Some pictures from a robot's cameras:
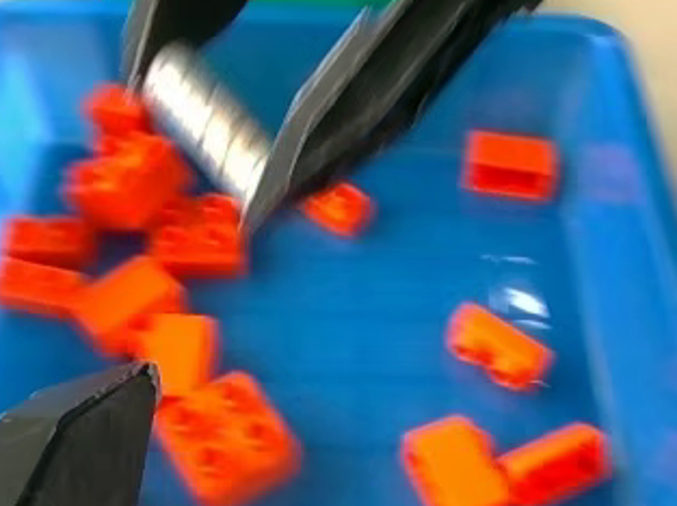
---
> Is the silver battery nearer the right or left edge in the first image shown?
left
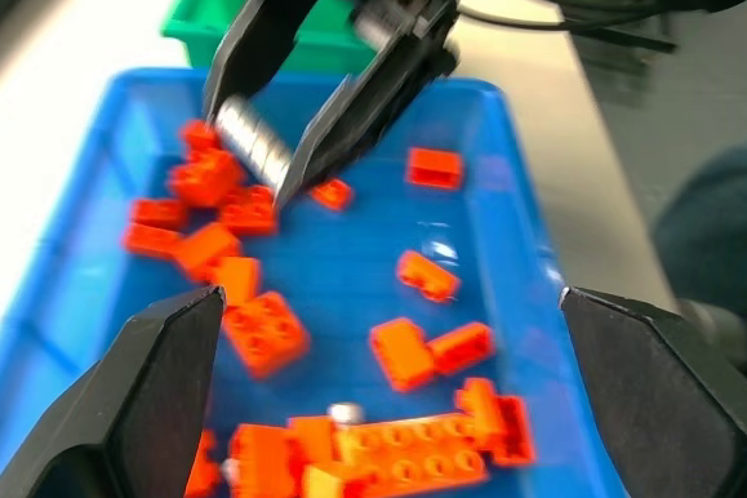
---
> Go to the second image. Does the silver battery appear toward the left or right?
left
